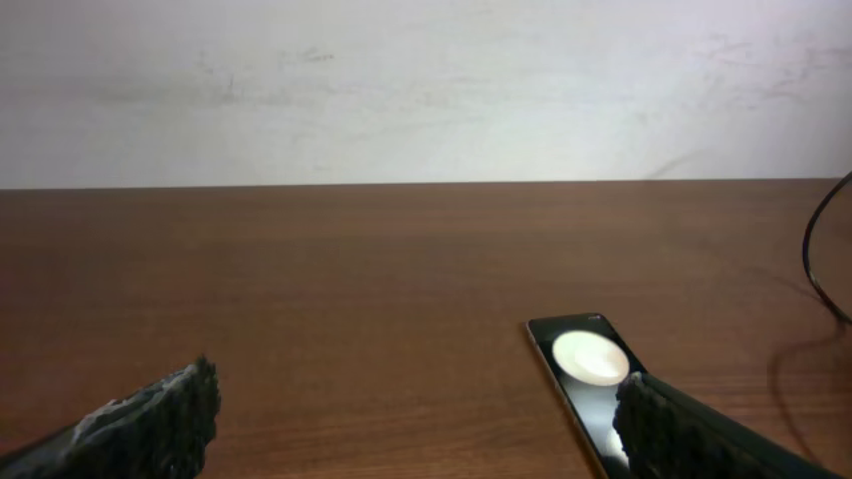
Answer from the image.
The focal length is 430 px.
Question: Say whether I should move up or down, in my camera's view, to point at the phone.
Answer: down

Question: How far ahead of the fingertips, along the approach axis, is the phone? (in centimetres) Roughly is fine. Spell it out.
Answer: fifteen centimetres

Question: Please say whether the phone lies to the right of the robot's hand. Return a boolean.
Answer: true

